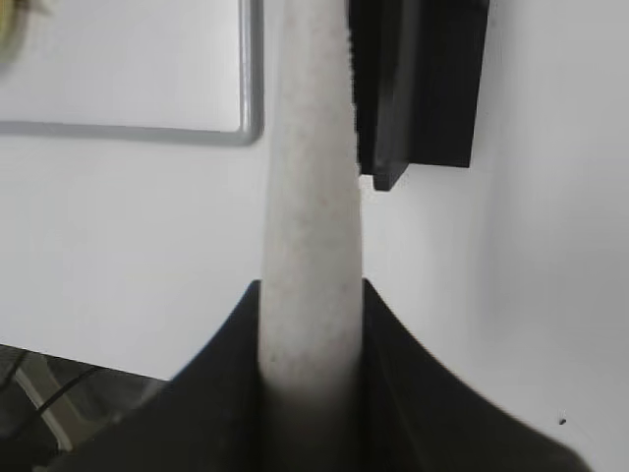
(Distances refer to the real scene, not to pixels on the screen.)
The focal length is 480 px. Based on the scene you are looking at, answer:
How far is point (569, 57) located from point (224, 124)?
17.7 centimetres

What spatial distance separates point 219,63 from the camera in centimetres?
26.6

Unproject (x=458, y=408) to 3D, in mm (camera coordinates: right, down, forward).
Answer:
(20, 27, 68)

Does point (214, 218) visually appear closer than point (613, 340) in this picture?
No

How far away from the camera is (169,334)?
322 mm

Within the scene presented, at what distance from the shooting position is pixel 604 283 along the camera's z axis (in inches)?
9.61

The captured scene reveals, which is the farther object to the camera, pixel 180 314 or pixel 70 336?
pixel 70 336

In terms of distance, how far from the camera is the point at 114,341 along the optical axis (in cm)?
33.6

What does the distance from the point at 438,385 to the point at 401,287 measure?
7.94 inches

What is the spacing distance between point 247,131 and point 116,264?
132mm

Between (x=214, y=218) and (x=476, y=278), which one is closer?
(x=476, y=278)

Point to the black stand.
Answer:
(418,88)

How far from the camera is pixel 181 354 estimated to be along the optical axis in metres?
0.324

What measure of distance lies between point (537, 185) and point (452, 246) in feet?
0.169

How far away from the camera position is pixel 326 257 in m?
0.089

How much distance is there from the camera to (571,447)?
0.267m

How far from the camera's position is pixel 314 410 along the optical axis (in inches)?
3.26

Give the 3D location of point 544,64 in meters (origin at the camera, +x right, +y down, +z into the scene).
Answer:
(0.107, -0.072, 0.228)
